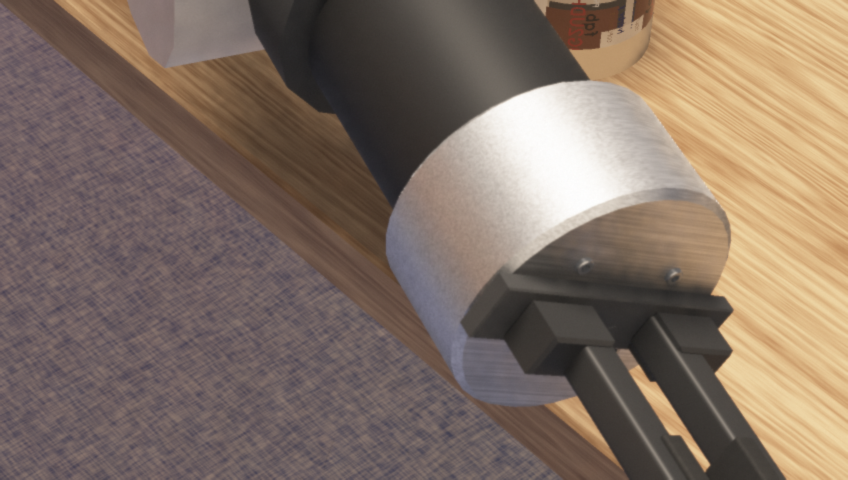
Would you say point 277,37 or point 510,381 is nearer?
point 510,381

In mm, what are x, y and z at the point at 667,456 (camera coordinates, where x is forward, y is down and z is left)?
(499, 51, -57)

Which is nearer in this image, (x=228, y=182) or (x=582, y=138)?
(x=582, y=138)

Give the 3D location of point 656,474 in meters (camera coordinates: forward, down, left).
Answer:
(0.496, 0.055, -0.054)

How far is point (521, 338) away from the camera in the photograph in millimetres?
517

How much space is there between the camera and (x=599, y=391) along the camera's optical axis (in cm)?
51.2

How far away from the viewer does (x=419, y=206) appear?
1.764 ft

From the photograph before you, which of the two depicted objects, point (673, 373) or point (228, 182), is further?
point (228, 182)

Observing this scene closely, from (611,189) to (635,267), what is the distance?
31 mm

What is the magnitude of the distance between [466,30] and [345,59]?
37 millimetres

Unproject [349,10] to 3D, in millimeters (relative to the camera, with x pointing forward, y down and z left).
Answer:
(579, -63, 20)

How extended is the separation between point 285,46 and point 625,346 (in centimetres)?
13.0

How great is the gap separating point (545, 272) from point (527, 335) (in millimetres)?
17

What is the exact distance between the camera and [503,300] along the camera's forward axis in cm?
51.1

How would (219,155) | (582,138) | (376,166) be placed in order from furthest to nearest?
1. (219,155)
2. (376,166)
3. (582,138)

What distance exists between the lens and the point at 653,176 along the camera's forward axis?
52.4cm

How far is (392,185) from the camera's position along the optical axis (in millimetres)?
565

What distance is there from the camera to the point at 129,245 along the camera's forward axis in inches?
75.54

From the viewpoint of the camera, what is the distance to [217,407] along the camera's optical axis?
1.775m

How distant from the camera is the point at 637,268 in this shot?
540 millimetres

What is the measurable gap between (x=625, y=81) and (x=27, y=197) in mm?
1241

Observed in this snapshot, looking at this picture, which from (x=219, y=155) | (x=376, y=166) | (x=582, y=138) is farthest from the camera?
(x=219, y=155)

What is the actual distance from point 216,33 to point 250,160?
15.1 centimetres
